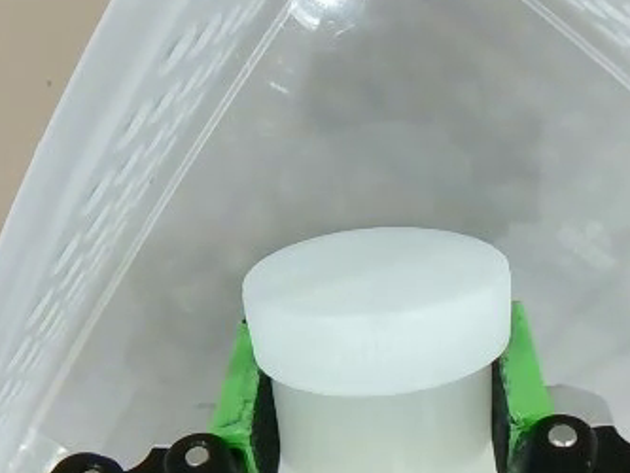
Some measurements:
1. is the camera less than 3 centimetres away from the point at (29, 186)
No
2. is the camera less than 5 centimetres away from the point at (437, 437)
No
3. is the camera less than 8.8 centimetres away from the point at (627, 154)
No
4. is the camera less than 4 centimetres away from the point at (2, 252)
No
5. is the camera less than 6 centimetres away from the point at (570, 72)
No
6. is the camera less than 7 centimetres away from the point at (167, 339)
No
